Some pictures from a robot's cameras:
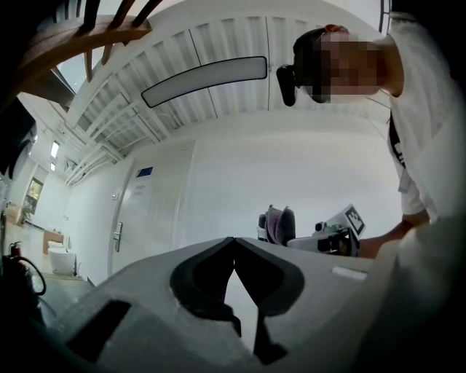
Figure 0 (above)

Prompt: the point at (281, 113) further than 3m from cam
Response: Nope.

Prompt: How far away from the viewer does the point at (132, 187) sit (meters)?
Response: About 1.126m.

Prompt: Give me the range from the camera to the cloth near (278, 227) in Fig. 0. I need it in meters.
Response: About 0.167m.

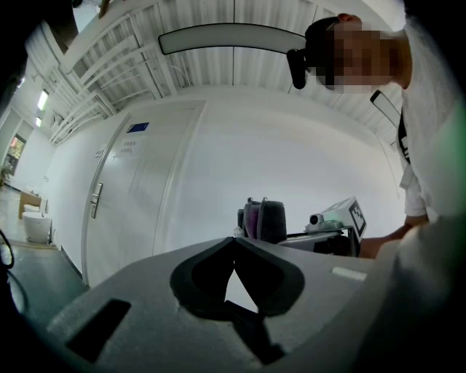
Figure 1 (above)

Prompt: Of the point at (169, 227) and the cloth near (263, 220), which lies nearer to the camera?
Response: The cloth near (263, 220).

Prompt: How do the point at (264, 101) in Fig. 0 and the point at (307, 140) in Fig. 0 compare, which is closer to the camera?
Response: The point at (307, 140) in Fig. 0.

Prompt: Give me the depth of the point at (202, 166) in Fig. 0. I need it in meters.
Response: About 1.052m.

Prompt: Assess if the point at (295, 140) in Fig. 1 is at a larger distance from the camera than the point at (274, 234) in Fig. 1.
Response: Yep.

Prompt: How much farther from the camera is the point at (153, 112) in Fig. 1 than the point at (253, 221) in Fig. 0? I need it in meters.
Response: 0.208m.

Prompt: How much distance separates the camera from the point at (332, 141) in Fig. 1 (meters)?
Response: About 0.872m.

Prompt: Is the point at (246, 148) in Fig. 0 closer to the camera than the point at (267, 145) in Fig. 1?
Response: Nope.

